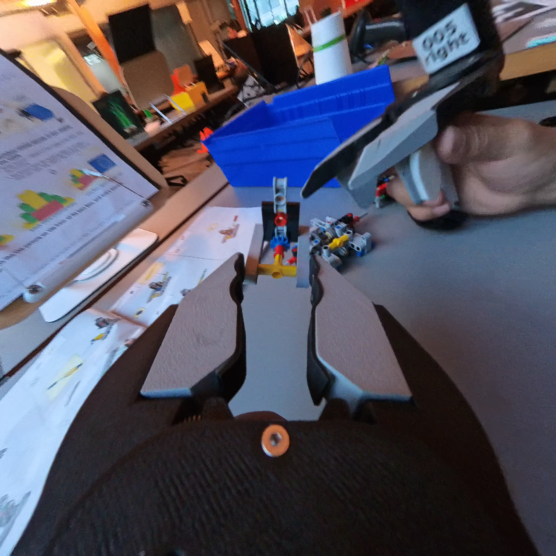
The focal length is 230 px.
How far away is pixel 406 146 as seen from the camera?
0.463ft

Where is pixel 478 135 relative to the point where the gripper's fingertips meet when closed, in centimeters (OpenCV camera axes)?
(14.4, -8.7, 1.5)

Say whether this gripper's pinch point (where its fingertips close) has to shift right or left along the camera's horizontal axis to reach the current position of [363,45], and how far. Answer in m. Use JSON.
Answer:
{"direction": "right", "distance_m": 0.227}

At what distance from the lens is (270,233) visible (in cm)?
15.5

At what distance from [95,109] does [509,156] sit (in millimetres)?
2066

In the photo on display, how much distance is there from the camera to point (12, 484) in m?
0.197

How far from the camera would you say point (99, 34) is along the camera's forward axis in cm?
456.4

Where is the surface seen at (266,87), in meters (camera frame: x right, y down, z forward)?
(-0.033, -0.567, 0.693)

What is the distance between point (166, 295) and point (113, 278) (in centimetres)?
17.0

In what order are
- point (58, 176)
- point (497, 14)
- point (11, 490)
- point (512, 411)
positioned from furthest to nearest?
1. point (497, 14)
2. point (58, 176)
3. point (11, 490)
4. point (512, 411)

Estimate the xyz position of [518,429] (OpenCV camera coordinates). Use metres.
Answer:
(0.135, 0.085, 0.131)

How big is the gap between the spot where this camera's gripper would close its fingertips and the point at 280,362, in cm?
10.4

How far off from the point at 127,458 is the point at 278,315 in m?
0.195

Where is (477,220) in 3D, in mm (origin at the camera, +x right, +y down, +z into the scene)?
(205, -59, 239)

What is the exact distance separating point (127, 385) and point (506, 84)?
63.0 cm

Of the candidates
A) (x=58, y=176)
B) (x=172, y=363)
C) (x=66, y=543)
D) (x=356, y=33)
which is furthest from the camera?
(x=356, y=33)

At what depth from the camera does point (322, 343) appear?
7.6cm

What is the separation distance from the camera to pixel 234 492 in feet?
0.141

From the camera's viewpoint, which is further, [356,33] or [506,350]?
[356,33]

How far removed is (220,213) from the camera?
438mm

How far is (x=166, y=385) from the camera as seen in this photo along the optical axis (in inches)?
2.53

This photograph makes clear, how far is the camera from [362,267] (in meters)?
0.247

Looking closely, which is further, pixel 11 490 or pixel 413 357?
pixel 11 490

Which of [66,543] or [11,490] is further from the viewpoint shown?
[11,490]

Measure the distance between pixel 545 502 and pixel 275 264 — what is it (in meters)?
0.177

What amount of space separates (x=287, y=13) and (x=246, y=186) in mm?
7003

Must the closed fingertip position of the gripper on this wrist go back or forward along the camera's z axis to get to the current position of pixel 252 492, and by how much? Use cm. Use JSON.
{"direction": "back", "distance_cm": 10.9}
